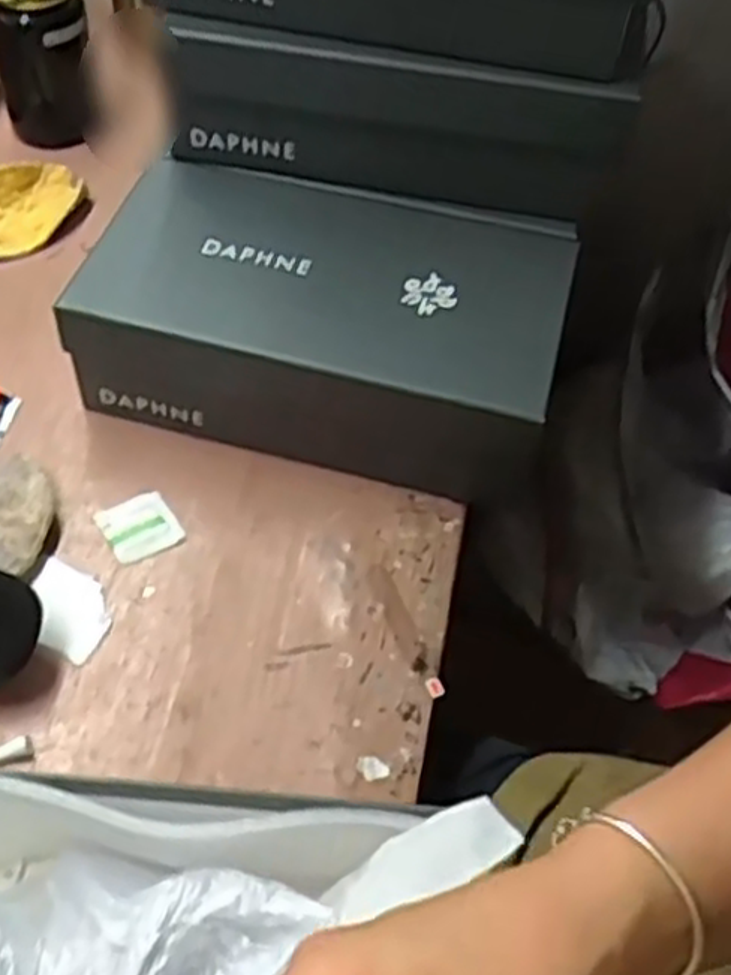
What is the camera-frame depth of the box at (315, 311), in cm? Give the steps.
Edge pixels: (56, 301), (548, 398)
Actual size across the line of sight ≈ 33.5 cm
Size in the image = √((548 − 56)² + (398 − 301)²) = 501 px
Focal length ≈ 1010 px
Depth = focal length × actual size / size in the image = 1010 × 33.5 / 501 = 67.5 cm
